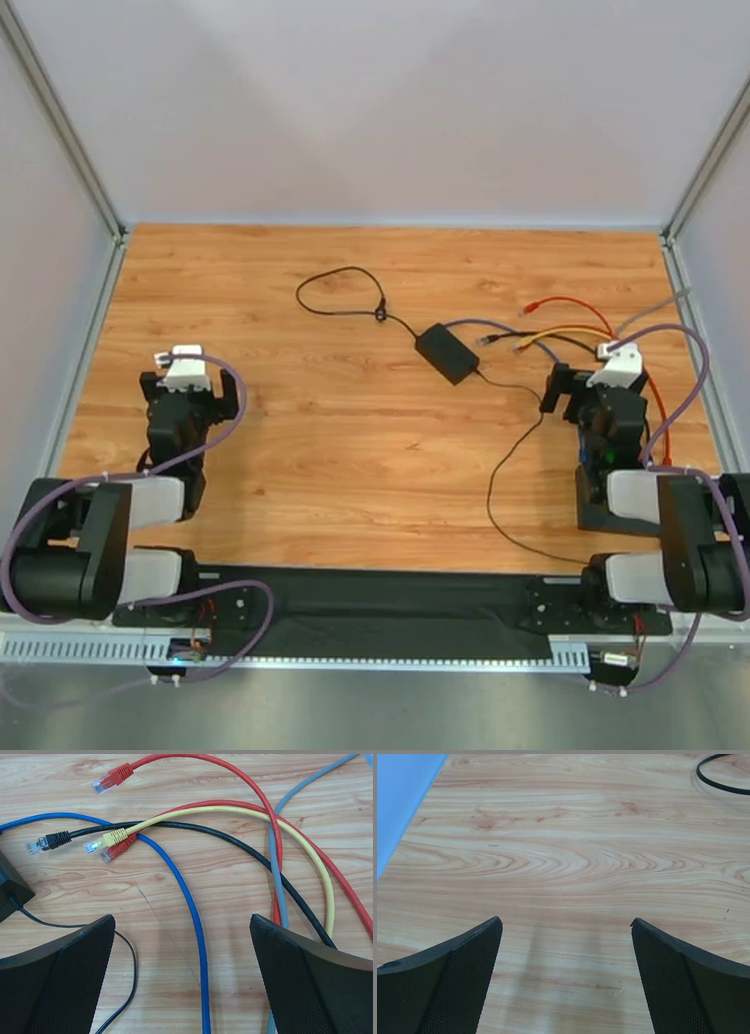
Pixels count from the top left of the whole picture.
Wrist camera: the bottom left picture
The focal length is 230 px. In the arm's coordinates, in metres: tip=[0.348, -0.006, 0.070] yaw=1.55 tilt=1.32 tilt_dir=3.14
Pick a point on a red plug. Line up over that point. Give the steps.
Red plug: pixel (110, 778)
Going straight down, the gripper lands at: (186, 944)
Gap right in the picture ≈ -0.070 m
Gap up in the picture ≈ 0.150 m
Picture right, in the arm's axes = (cos(yaw), sin(yaw)) = (cos(1.55), sin(1.55)) = (0.021, 1.000)
Picture up, in the arm's axes = (-sin(yaw), cos(yaw)) = (-1.000, 0.021)
Move = gap right × picture right + gap up × picture up = -0.070 × (0.021, 1.000) + 0.150 × (-1.000, 0.021) = (-0.151, -0.067) m
New position = tip + move = (0.348, -0.006) + (-0.151, -0.067) = (0.197, -0.073) m
Length of the move = √((-0.151)² + (-0.067)²) = 0.165 m
Lined up already (within 0.02 m)? 0.165 ≥ 0.02, so no
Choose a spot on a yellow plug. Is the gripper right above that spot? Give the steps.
Yellow plug: pixel (108, 840)
Going straight down, the gripper lands at: (186, 944)
Gap right in the picture ≈ -0.077 m
Gap up in the picture ≈ 0.098 m
Picture right, in the arm's axes = (cos(yaw), sin(yaw)) = (cos(1.55), sin(1.55)) = (0.021, 1.000)
Picture up, in the arm's axes = (-sin(yaw), cos(yaw)) = (-1.000, 0.021)
Move = gap right × picture right + gap up × picture up = -0.077 × (0.021, 1.000) + 0.098 × (-1.000, 0.021) = (-0.100, -0.075) m
New position = tip + move = (0.348, -0.006) + (-0.100, -0.075) = (0.248, -0.081) m
Length of the move = √((-0.100)² + (-0.075)²) = 0.125 m
Lined up (within 0.02 m)? 0.125 ≥ 0.02, so no
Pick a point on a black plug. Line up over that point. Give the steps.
Black plug: pixel (49, 841)
Going straight down, the gripper lands at: (186, 944)
Gap right in the picture ≈ -0.136 m
Gap up in the picture ≈ 0.097 m
Picture right, in the arm's axes = (cos(yaw), sin(yaw)) = (cos(1.55), sin(1.55)) = (0.021, 1.000)
Picture up, in the arm's axes = (-sin(yaw), cos(yaw)) = (-1.000, 0.021)
Move = gap right × picture right + gap up × picture up = -0.136 × (0.021, 1.000) + 0.097 × (-1.000, 0.021) = (-0.100, -0.134) m
New position = tip + move = (0.348, -0.006) + (-0.100, -0.134) = (0.248, -0.140) m
Length of the move = √((-0.100)² + (-0.134)²) = 0.167 m
Lined up already (within 0.02 m)? 0.167 ≥ 0.02, so no
